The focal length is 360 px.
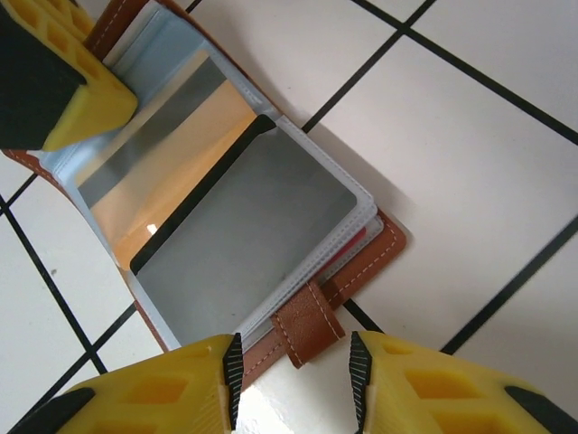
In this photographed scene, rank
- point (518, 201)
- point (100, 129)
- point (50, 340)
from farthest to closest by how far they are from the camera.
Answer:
point (50, 340), point (100, 129), point (518, 201)

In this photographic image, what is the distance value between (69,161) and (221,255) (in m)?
0.091

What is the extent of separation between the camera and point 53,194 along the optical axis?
0.187m

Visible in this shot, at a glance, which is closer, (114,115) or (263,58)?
(114,115)

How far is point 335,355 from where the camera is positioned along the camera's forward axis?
0.133 meters

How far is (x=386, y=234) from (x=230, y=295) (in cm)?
6.3

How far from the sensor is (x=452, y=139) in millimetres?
138

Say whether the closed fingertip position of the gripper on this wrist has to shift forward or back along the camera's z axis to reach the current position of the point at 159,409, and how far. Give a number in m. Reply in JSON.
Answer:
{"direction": "back", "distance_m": 0.034}

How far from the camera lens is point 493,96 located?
13.7cm

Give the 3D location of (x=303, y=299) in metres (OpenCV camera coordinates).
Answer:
(0.005, 0.028, 0.128)

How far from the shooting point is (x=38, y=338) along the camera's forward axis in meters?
0.170

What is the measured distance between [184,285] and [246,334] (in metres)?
0.031

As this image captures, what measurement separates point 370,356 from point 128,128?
138 mm

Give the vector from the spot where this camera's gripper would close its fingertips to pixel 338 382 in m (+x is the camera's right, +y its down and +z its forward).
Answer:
(0.016, 0.025, 0.037)

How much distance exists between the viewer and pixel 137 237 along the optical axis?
0.495 feet

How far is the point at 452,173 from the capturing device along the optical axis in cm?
13.5

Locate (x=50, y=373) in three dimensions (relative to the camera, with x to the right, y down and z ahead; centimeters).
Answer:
(-11.1, 7.1, 16.5)

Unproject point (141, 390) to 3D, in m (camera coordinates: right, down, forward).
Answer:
(-0.029, 0.034, 0.071)

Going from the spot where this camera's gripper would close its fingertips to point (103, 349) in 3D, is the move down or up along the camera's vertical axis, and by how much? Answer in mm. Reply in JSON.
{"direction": "down", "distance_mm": 24}

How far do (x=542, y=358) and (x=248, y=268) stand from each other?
103 mm

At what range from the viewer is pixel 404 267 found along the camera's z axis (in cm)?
13.3

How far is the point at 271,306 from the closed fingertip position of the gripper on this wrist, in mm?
38

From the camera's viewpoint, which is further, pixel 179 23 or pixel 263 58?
pixel 263 58

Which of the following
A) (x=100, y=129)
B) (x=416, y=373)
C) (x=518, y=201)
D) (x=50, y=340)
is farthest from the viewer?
(x=50, y=340)

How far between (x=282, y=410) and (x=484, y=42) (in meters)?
0.165

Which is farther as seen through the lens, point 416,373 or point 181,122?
point 181,122

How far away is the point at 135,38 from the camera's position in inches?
5.66
